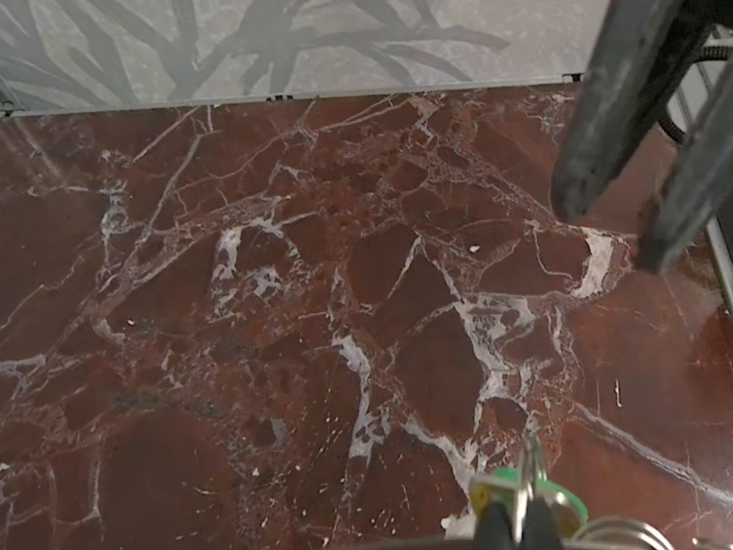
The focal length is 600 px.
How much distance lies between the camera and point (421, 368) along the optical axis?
16.28 inches

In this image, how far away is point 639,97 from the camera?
8.9cm

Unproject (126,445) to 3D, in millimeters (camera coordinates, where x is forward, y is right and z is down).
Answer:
(438, -139, 94)

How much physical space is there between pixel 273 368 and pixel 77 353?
0.144 metres

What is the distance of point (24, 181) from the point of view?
0.634 meters

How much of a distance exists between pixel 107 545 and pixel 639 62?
402mm

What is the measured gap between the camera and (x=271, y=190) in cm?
55.3

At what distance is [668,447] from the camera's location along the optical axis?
0.337 m

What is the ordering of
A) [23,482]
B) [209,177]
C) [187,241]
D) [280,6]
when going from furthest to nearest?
[280,6]
[209,177]
[187,241]
[23,482]

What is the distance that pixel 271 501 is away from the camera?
0.389 m

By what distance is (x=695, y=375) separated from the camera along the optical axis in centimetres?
35.6

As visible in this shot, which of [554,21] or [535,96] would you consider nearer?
[535,96]

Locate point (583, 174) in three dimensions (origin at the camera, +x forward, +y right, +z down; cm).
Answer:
(8.5, 3.2, -1.4)

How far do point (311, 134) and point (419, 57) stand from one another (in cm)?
16.0

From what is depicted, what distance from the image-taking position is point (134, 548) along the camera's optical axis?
1.303ft

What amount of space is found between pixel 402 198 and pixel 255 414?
190 mm

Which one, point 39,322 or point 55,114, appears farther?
point 55,114

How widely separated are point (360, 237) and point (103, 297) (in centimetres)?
19.3

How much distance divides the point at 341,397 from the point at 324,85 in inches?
15.71

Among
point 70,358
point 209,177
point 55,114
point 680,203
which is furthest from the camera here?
point 55,114

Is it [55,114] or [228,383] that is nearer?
[228,383]

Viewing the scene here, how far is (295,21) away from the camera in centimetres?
65.3

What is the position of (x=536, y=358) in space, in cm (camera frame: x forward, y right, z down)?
(39.3, 11.4, 5.1)
